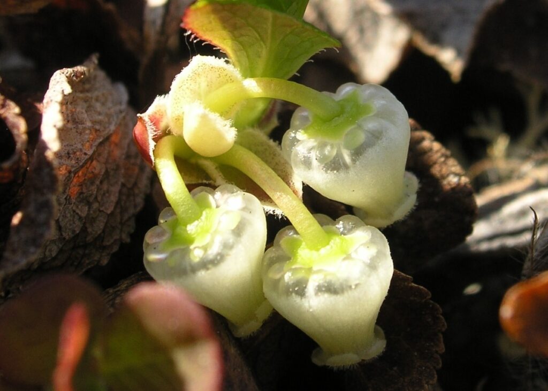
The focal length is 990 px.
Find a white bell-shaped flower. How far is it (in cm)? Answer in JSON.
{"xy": [333, 288], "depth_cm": 3.4}
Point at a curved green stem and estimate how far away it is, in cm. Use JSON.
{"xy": [273, 92], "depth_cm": 3.7}
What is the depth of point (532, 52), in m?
0.055
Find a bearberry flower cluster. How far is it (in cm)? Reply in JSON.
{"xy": [235, 217], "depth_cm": 3.5}
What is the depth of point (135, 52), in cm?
4.9
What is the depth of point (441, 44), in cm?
5.5
